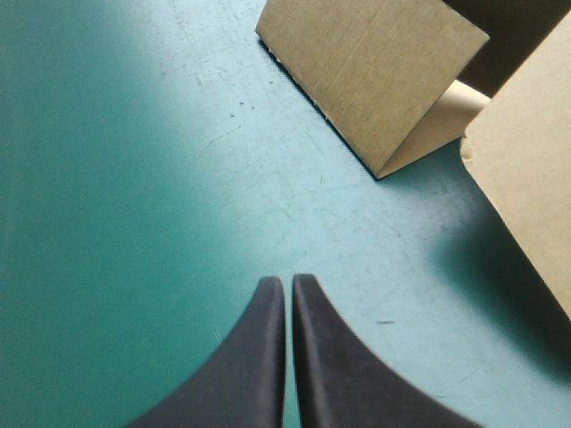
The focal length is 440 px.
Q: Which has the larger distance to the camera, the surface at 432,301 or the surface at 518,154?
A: the surface at 432,301
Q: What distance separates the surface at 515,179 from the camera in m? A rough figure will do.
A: 0.19 m
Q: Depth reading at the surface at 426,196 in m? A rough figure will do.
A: 0.27 m
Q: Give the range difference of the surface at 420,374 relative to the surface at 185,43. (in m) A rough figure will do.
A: -0.17 m
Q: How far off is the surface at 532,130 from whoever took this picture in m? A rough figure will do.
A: 0.18 m
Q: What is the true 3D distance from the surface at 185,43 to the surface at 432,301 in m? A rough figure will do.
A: 0.29 m
